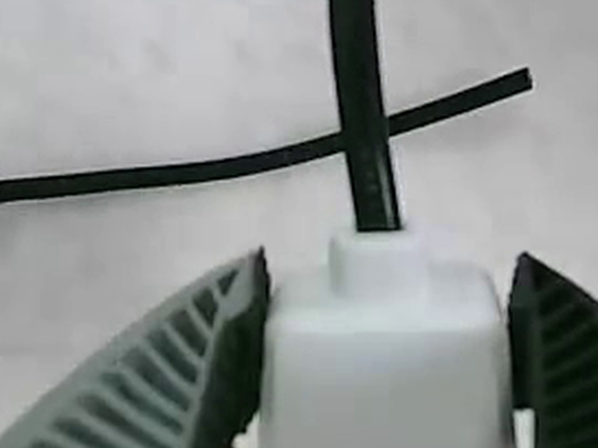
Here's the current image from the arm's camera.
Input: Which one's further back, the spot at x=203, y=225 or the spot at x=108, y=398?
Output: spot at x=203, y=225
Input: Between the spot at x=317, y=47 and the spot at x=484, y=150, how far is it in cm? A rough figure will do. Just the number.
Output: 4
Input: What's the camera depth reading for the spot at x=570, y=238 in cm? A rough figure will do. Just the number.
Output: 22
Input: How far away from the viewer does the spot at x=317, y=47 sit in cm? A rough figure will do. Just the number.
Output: 21
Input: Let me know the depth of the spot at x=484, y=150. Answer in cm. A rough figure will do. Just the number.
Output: 22
